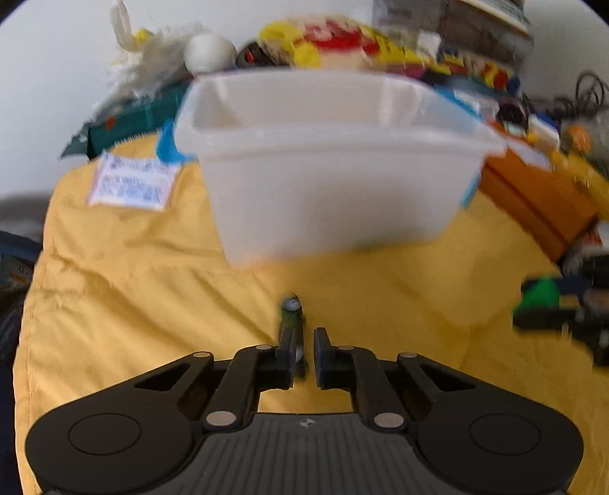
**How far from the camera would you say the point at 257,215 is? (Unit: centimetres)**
20.9 centimetres.

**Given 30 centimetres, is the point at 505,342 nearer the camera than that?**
Yes.

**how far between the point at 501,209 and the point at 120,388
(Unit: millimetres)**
463 millimetres.

